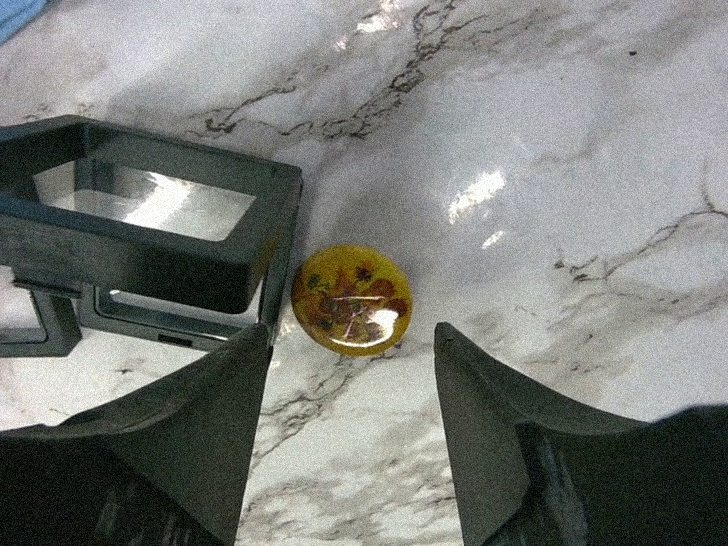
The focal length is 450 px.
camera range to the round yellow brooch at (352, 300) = 16 cm.
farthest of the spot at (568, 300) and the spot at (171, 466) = The spot at (568, 300).
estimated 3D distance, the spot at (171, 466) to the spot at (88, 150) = 10 cm.
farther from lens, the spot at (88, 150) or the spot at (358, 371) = The spot at (358, 371).
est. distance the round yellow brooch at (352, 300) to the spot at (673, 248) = 12 cm.
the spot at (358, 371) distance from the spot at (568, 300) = 8 cm.
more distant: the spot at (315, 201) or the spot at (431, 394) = The spot at (431, 394).
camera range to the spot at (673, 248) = 16 cm.
